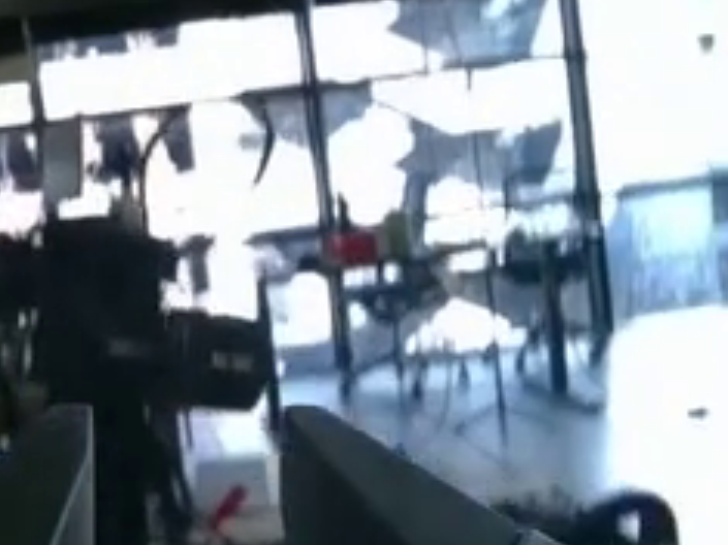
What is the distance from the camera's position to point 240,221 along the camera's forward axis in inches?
191.53

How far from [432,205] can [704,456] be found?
1687mm

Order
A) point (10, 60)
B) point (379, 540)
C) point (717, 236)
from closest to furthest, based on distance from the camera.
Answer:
point (379, 540), point (10, 60), point (717, 236)

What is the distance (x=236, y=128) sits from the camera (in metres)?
4.860

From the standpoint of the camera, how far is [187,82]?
481.5 centimetres

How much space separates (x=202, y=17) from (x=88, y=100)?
0.679 metres

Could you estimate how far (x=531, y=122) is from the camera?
5140 millimetres

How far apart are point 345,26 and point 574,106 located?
114.6cm

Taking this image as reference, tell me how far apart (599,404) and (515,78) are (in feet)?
5.152

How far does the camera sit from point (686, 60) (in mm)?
5160

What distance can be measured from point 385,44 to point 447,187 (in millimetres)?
741

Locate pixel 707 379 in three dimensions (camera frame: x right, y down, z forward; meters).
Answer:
(1.378, 0.447, 4.652)

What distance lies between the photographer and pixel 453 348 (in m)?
5.065

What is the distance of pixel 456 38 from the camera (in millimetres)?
5075

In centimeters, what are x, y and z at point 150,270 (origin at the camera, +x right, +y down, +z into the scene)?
(-13.9, -0.1, 64.8)

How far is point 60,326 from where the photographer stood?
0.609m

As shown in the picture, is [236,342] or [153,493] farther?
[153,493]

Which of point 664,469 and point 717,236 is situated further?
point 717,236

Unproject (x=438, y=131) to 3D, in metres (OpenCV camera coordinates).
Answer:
(0.323, -0.672, 5.059)

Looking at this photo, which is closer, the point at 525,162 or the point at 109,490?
the point at 109,490

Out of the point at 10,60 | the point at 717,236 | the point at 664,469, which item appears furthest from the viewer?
the point at 717,236

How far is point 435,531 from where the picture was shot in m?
0.080

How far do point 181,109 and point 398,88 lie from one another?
3.407ft
